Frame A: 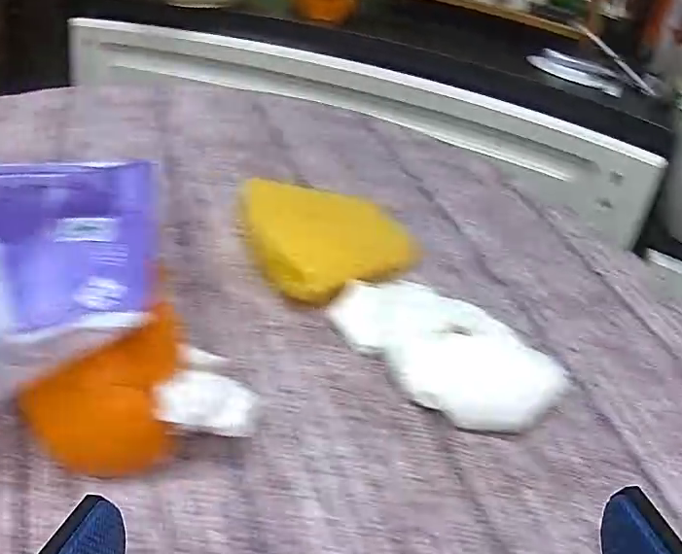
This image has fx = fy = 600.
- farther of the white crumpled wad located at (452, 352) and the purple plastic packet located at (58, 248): white crumpled wad
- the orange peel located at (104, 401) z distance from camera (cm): 18.2
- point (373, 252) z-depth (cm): 31.0
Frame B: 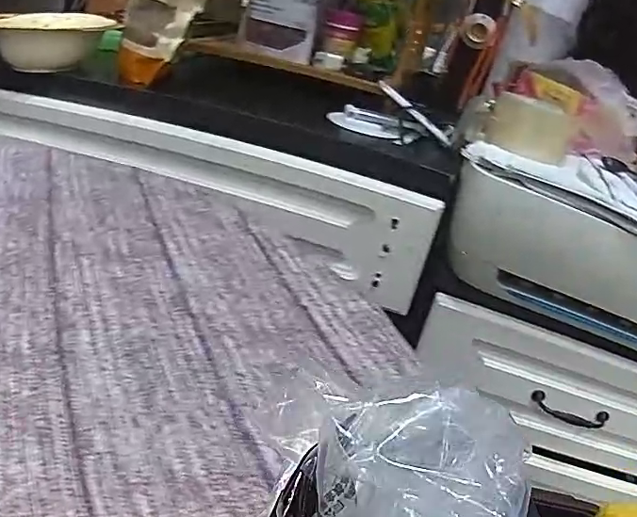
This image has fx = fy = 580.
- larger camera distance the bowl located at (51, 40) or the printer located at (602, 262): bowl
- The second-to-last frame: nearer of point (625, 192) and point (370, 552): point (370, 552)
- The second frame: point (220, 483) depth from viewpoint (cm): 24.3
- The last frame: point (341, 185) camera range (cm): 63.7
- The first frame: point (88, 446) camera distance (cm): 18.5
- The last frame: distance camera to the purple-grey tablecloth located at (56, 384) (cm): 27.4
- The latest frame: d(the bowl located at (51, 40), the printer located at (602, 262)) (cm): 73.3
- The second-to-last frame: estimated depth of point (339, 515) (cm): 20.1
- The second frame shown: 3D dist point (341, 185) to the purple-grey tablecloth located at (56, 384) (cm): 42.1
